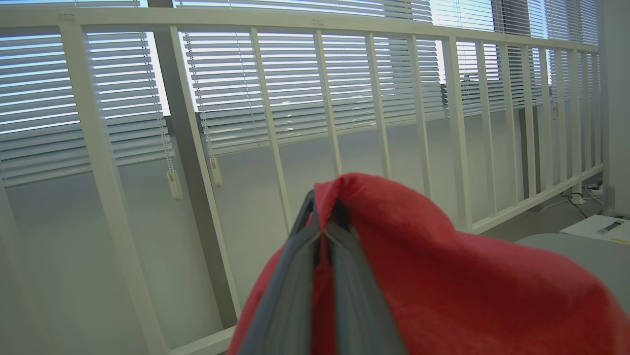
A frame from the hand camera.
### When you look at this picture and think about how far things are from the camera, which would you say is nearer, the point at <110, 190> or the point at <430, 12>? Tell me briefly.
The nearer one is the point at <110, 190>.

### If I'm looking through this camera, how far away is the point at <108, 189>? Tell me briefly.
48.5 centimeters, roughly.

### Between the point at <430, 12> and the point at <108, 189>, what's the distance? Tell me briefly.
Around 123.6 centimeters.

